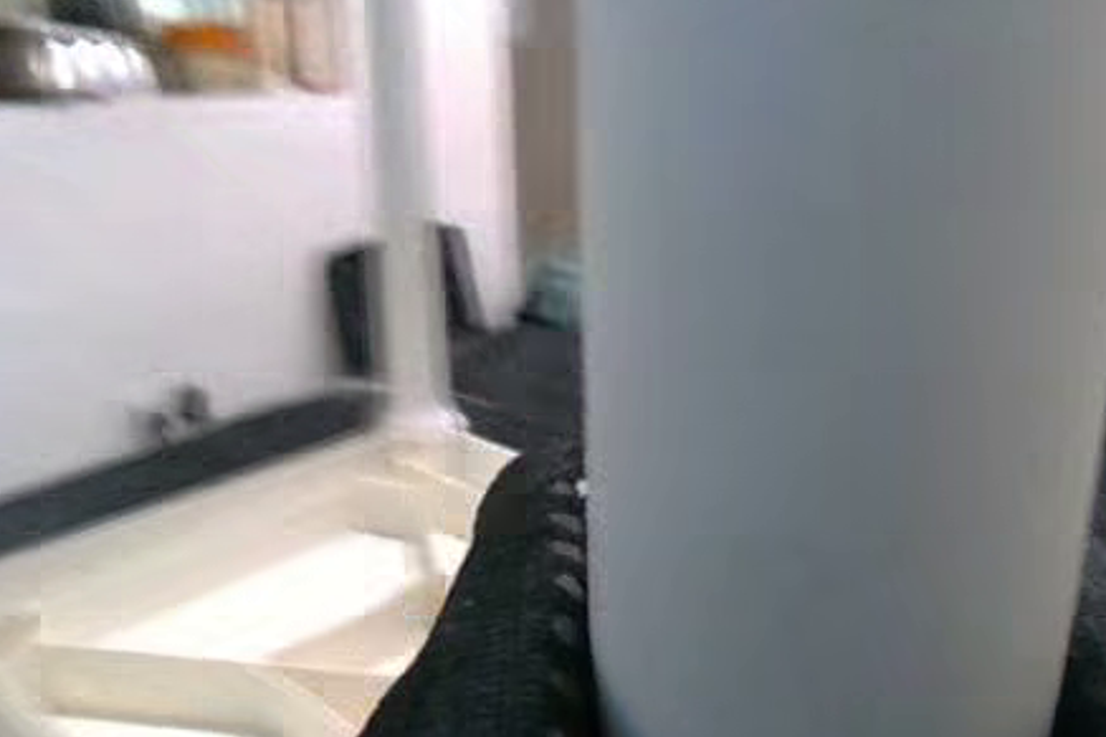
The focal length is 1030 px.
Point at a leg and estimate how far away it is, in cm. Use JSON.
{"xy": [869, 447], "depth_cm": 5.4}
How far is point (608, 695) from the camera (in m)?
0.063
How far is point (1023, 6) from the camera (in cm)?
5.2
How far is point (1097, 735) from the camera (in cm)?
6.1
